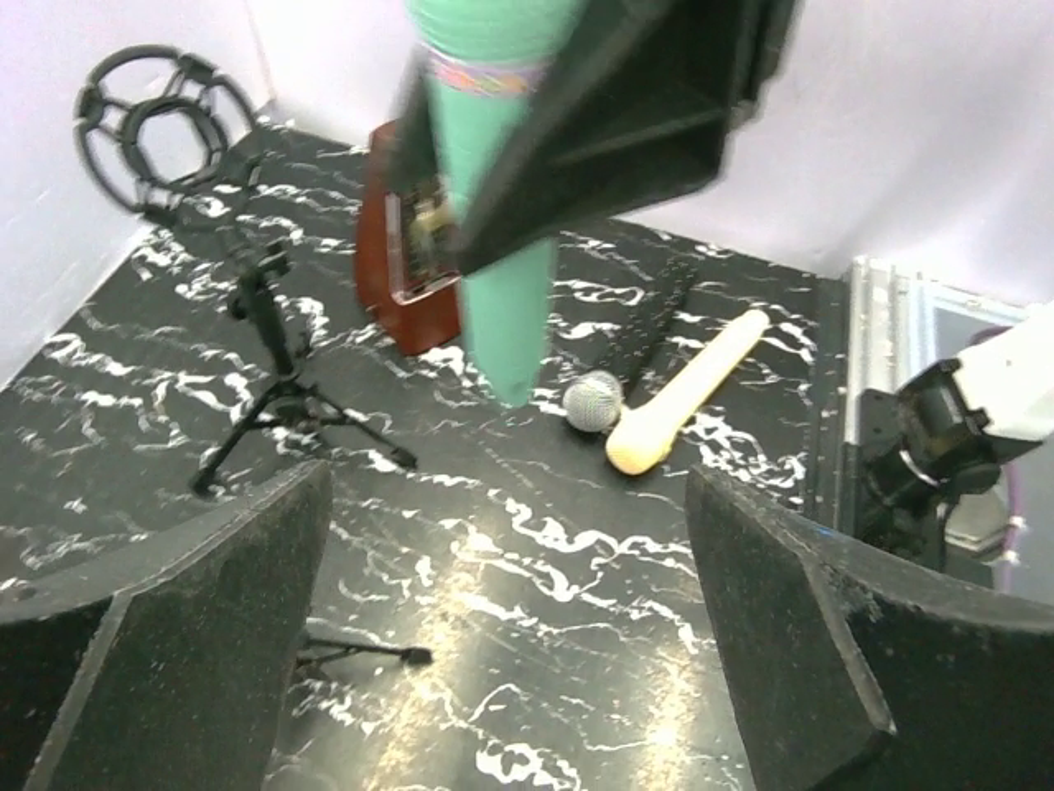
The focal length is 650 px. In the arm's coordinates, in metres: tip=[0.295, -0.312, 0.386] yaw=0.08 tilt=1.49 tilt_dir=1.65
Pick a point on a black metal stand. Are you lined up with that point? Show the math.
Black metal stand: at (298, 404)
Where the gripper would land if it went straight down: (472, 729)
Error right in the picture: about -0.145 m
Error up in the picture: about 0.211 m
Picture right, in the arm's axes = (cos(yaw), sin(yaw)) = (cos(0.08), sin(0.08)) = (0.997, 0.080)
Picture up, in the arm's axes = (-sin(yaw), cos(yaw)) = (-0.080, 0.997)
Move = error right * picture right + error up * picture up = -0.145 * (0.997, 0.080) + 0.211 * (-0.080, 0.997) = (-0.161, 0.199) m
New position = tip + move = (0.295, -0.312) + (-0.161, 0.199) = (0.134, -0.113) m
Length of the move = sqrt((-0.161)^2 + 0.199^2) = 0.256 m
Lined up (within 0.02 m)? 0.256 >= 0.02, so no
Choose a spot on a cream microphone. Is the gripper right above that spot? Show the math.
Cream microphone: at (643, 440)
Where the gripper would land if it went straight down: (472, 729)
Error right in the picture: about 0.131 m
Error up in the picture: about 0.213 m
Picture right, in the arm's axes = (cos(yaw), sin(yaw)) = (cos(0.08), sin(0.08)) = (0.997, 0.080)
Picture up, in the arm's axes = (-sin(yaw), cos(yaw)) = (-0.080, 0.997)
Move = error right * picture right + error up * picture up = 0.131 * (0.997, 0.080) + 0.213 * (-0.080, 0.997) = (0.114, 0.223) m
New position = tip + move = (0.295, -0.312) + (0.114, 0.223) = (0.409, -0.089) m
Length of the move = sqrt(0.114^2 + 0.223^2) = 0.250 m
Lined up (within 0.02 m)? 0.250 >= 0.02, so no
